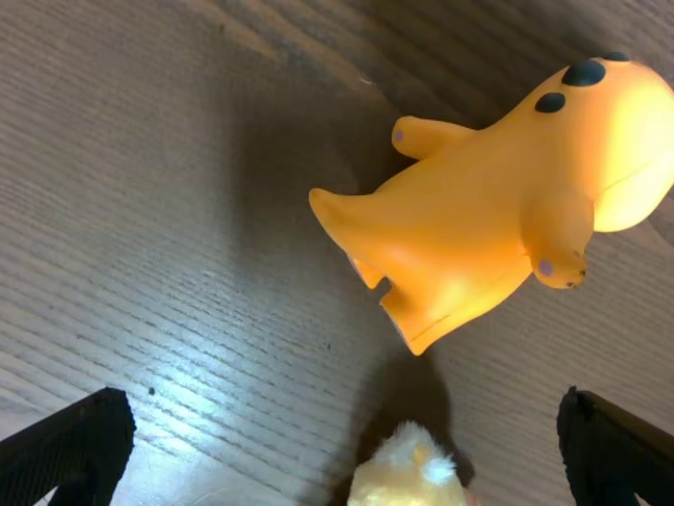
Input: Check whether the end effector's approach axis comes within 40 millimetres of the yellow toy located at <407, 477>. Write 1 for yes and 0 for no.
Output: 0
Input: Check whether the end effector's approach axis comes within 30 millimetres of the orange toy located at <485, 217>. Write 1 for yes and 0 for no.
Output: 0
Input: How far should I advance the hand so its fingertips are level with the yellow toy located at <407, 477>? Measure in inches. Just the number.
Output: 2
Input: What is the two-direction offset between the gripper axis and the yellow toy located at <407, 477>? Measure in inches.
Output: right by 1; down by 3
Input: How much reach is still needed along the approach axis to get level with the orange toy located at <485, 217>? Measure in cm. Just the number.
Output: 7
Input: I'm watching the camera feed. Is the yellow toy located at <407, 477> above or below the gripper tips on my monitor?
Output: below
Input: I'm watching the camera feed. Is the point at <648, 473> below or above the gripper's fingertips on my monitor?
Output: below
